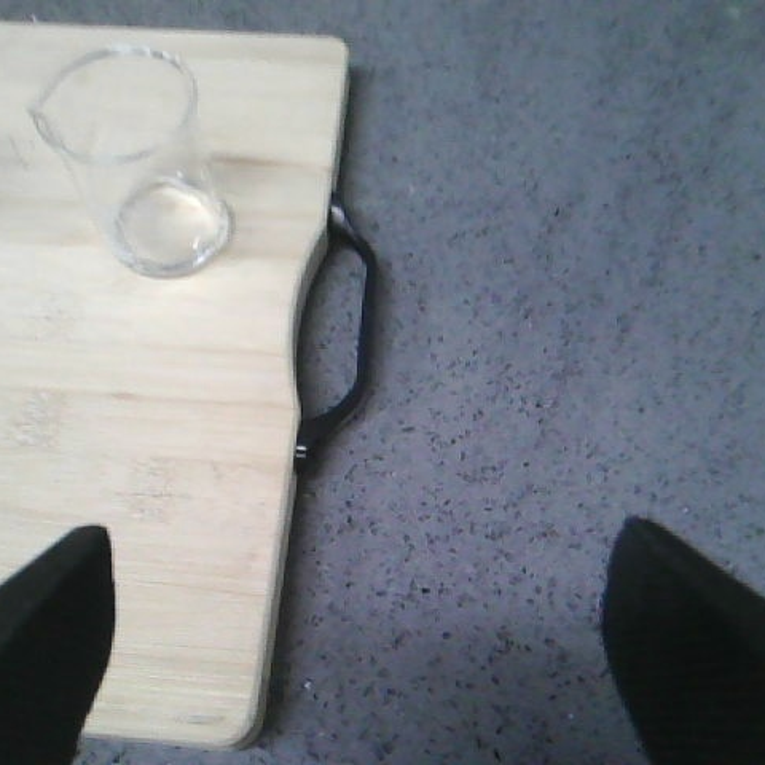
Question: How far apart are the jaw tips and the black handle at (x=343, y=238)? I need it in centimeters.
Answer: 20

